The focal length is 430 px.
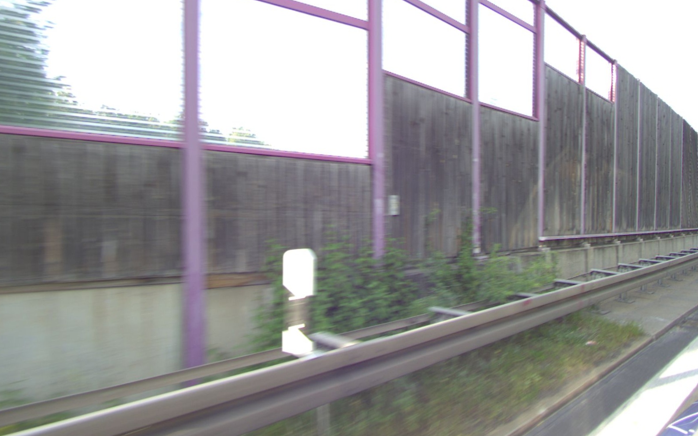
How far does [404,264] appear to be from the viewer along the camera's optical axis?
5063mm

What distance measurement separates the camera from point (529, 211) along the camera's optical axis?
7.13 meters

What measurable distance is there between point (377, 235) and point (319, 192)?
0.85m

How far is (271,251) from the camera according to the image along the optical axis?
4.17 metres

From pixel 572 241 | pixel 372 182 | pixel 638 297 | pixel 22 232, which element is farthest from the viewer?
pixel 572 241

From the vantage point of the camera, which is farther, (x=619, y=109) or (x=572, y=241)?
(x=619, y=109)

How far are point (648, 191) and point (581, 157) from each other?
5.03m

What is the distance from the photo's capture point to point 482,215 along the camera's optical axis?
6213 mm

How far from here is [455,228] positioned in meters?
5.77

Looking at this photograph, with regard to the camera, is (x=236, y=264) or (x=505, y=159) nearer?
(x=236, y=264)

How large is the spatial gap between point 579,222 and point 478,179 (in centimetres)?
358

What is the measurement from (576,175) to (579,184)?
0.18 metres

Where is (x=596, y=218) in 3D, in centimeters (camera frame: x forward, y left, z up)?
(927, -525, -2)

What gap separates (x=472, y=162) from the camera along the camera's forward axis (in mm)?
6071

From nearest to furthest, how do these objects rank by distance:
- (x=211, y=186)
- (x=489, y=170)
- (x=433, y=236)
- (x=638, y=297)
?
(x=211, y=186), (x=433, y=236), (x=489, y=170), (x=638, y=297)

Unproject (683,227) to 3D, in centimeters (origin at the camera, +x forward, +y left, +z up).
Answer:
(1507, -1149, -31)

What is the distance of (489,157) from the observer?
6.31m

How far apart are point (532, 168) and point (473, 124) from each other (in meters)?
1.77

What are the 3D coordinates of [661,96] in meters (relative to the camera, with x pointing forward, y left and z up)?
(12.98, -9.29, 3.46)

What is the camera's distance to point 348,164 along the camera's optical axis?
14.9 ft

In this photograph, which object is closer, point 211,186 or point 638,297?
point 211,186

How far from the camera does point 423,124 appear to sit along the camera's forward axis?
5.28m

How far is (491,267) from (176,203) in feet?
11.5
